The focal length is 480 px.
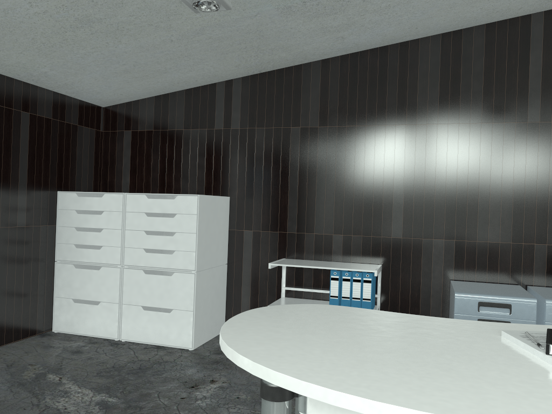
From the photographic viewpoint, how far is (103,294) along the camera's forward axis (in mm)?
3808

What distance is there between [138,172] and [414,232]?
249cm

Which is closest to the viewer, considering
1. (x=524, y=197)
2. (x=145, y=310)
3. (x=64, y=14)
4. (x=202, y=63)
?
(x=64, y=14)

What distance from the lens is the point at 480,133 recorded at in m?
3.54

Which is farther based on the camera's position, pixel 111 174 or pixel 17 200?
pixel 111 174

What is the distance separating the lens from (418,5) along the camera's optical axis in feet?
10.3

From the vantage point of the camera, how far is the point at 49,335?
12.7 ft

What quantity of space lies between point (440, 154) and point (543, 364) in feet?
8.73

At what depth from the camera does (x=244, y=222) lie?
13.4 feet

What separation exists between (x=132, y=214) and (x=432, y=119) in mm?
2423

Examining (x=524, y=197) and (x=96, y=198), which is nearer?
(x=524, y=197)

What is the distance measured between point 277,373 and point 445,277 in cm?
287

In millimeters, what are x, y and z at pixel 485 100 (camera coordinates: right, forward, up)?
(1553, 3544, 789)

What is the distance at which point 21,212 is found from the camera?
364 centimetres

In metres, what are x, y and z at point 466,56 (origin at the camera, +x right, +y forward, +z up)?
(1.43, 3.60, 1.14)

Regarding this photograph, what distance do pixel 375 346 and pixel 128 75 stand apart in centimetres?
323

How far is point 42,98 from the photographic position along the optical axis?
12.5ft

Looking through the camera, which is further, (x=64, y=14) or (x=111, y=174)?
(x=111, y=174)

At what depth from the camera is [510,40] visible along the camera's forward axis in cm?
352

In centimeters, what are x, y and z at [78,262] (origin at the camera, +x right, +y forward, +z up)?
(-160, 387, -45)

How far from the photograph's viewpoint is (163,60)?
11.6 ft

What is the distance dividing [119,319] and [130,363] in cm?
59

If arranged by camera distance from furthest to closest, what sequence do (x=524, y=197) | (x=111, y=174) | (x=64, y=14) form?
(x=111, y=174), (x=524, y=197), (x=64, y=14)
